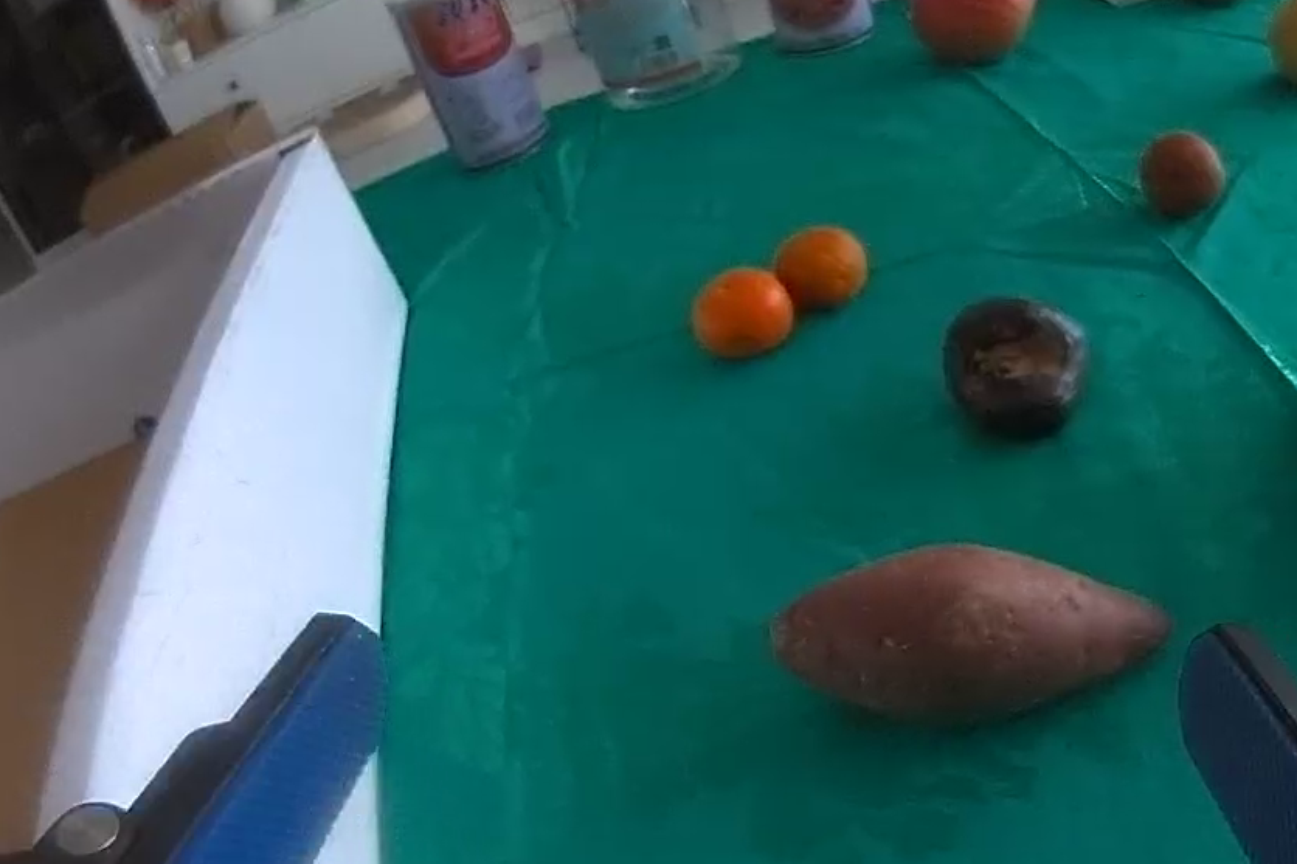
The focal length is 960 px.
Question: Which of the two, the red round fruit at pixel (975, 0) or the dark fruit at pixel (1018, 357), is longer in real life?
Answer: red round fruit

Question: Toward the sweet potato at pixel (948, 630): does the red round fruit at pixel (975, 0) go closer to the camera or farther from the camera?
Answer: closer

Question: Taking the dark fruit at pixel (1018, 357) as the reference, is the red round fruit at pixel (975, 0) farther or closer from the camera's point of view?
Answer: farther

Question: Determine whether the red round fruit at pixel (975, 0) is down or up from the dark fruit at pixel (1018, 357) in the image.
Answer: up

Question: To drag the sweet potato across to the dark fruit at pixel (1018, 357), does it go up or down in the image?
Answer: up

